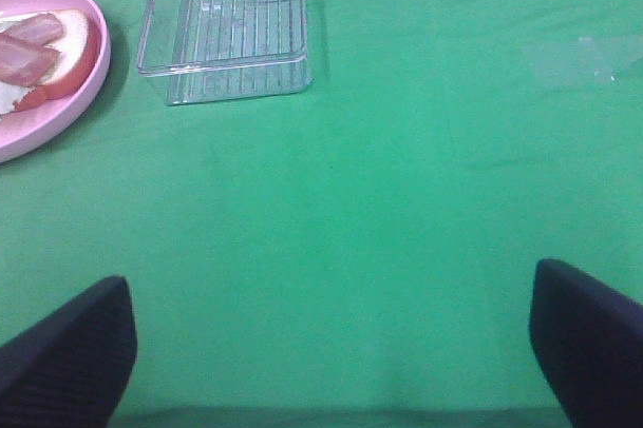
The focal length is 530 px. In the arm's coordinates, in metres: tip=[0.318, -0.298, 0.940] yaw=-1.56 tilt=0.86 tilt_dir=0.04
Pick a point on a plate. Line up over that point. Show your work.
Plate: pixel (22, 131)
Where the gripper would land: (327, 395)
Offset right in the picture ≈ -0.241 m
Offset up in the picture ≈ 0.201 m
Picture right, in the arm's axes = (cos(yaw), sin(yaw)) = (cos(-1.56), sin(-1.56)) = (0.011, -1.000)
Picture up, in the arm's axes = (-sin(yaw), cos(yaw)) = (1.000, 0.011)
Move = offset right × picture right + offset up × picture up = -0.241 × (0.011, -1.000) + 0.201 × (1.000, 0.011) = (0.198, 0.243) m
Goal = tip + move = (0.318, -0.298) + (0.198, 0.243) = (0.516, -0.055) m
Length of the move = √(0.198² + 0.243²) = 0.313 m
Already lined up (within 0.02 m)? 0.313 ≥ 0.02, so no
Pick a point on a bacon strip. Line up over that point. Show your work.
Bacon strip: pixel (18, 62)
Where the gripper would land: (327, 395)
Offset right in the picture ≈ -0.248 m
Offset up in the picture ≈ 0.256 m
Picture right, in the arm's axes = (cos(yaw), sin(yaw)) = (cos(-1.56), sin(-1.56)) = (0.011, -1.000)
Picture up, in the arm's axes = (-sin(yaw), cos(yaw)) = (1.000, 0.011)
Move = offset right × picture right + offset up × picture up = -0.248 × (0.011, -1.000) + 0.256 × (1.000, 0.011) = (0.253, 0.251) m
Goal = tip + move = (0.318, -0.298) + (0.253, 0.251) = (0.571, -0.047) m
Length of the move = √(0.253² + 0.251²) = 0.356 m
Already lined up (within 0.02 m)? 0.356 ≥ 0.02, so no
